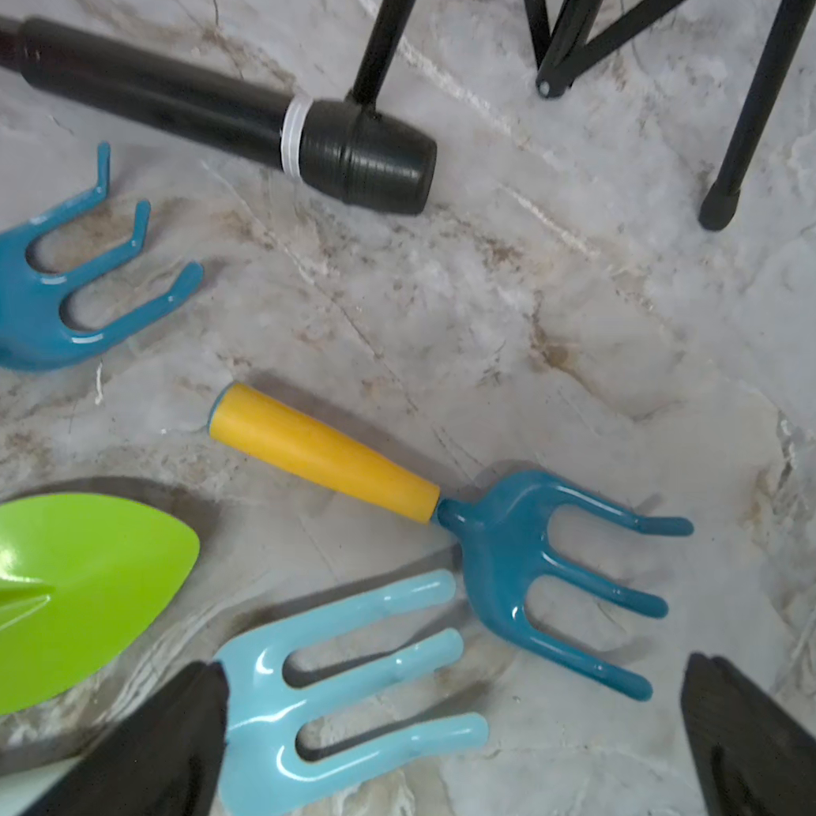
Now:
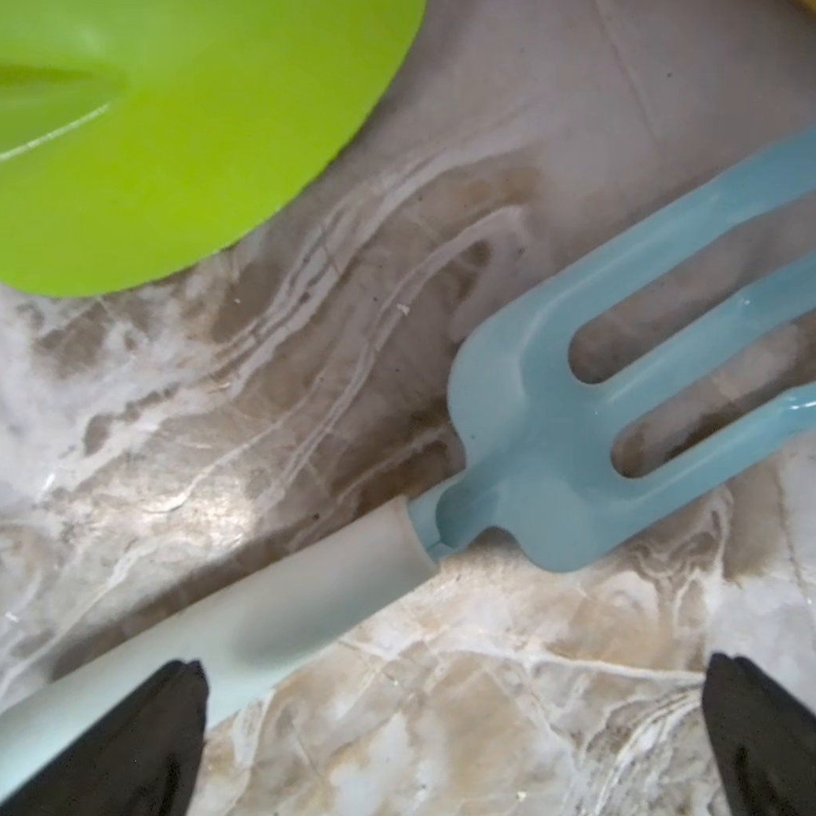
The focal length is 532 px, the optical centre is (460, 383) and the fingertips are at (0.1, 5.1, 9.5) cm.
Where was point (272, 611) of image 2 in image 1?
out of view
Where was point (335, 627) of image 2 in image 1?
out of view
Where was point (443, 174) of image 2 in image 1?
[221, 612]
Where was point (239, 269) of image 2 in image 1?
[99, 683]
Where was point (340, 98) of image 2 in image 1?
[164, 586]
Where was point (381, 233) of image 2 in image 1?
[184, 649]
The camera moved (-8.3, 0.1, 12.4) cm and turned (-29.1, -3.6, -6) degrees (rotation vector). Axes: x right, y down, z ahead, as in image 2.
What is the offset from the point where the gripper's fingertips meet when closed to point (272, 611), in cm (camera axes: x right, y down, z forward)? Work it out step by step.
Match in image 1: out of view, so can't triangulate
Estimated depth: about 11.8 cm
Right of the camera: about -4.2 cm
Down from the camera: about 4.7 cm
From the fingertips = (right, down, depth) - fingertips = (-4.2, 4.7, 11.8) - (0.1, 5.1, 9.5) = (-4.3, -0.4, 2.3) cm
Between the fingers? no
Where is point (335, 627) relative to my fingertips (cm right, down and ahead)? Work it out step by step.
Match in image 1: out of view, so can't triangulate
Estimated depth: about 11.9 cm
Right of the camera: about -2.8 cm
Down from the camera: about 5.1 cm
From the fingertips = (right, down, depth) - fingertips = (-2.8, 5.1, 11.9) - (0.1, 5.1, 9.5) = (-2.9, 0.0, 2.4) cm
Between the fingers? no
